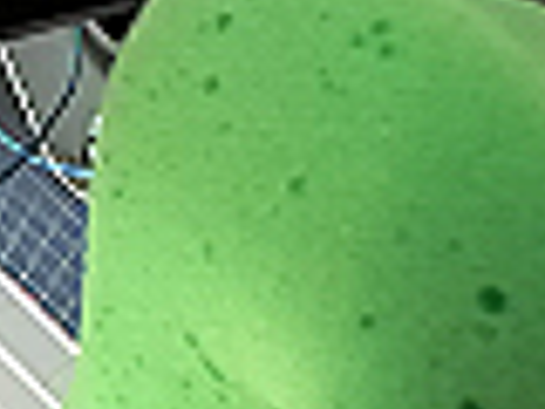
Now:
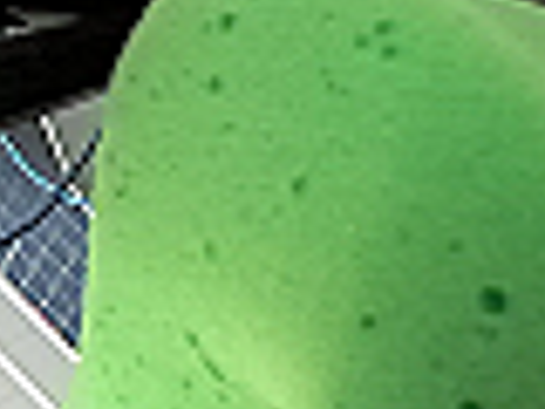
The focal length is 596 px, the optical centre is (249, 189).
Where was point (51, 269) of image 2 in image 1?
[30, 241]
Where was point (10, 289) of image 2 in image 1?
out of view
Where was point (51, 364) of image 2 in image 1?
[31, 337]
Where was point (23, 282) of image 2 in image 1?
[3, 255]
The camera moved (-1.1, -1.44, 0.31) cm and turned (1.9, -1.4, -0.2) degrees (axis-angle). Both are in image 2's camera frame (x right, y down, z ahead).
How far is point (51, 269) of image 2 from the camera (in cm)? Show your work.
Match in image 1: (30, 241)
Lens distortion: small
With the camera's turn undone = (30, 241) rotated by (-1.9, 1.4, 0.2) degrees = (45, 260)
Disparity in y = 260 - 269 = -9 px, too small to triangulate
Depth ~ 106.3 cm
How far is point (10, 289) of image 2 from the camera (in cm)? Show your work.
Match in image 1: out of view, so can't triangulate
Depth ~ 113.8 cm
